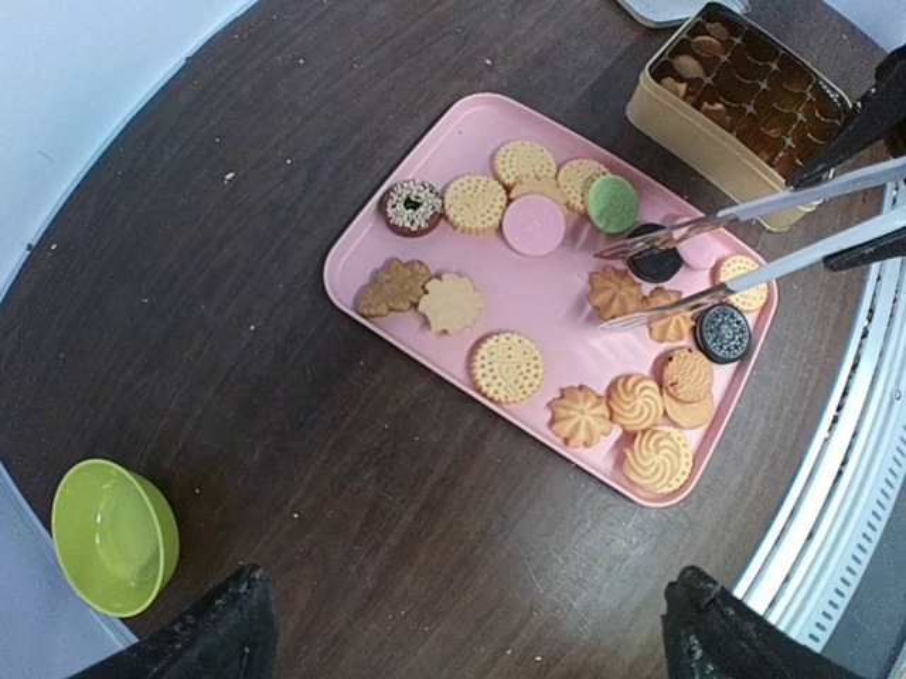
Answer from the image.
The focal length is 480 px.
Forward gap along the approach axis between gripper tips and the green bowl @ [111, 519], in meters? 0.141 meters
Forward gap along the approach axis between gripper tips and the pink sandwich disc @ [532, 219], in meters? 0.277 meters
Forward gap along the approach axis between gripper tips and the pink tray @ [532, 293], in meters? 0.259 meters
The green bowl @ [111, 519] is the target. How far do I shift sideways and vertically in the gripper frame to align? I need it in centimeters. left by 27.8 centimeters, then down by 14.9 centimeters
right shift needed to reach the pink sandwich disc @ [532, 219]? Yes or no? yes
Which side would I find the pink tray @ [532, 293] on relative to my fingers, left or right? right
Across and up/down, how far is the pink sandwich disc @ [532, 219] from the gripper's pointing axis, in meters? right by 0.044 meters, then up by 0.038 meters
